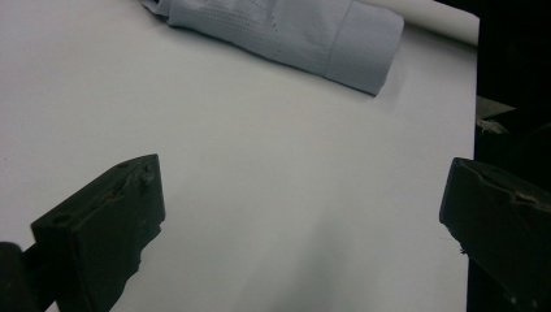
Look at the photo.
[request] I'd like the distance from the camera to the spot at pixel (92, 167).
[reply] Depth: 18.2 cm.
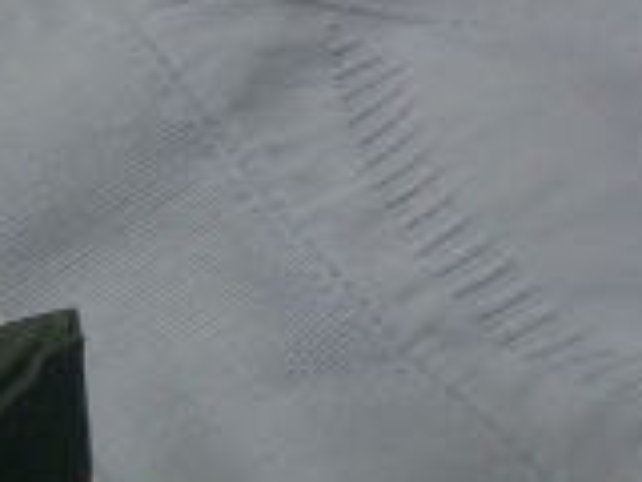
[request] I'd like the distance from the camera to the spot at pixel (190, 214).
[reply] Depth: 18.2 cm.
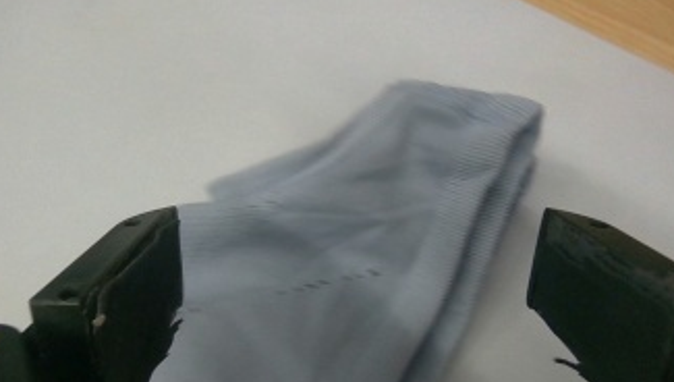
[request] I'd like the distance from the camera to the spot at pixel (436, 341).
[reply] Depth: 15.6 cm.
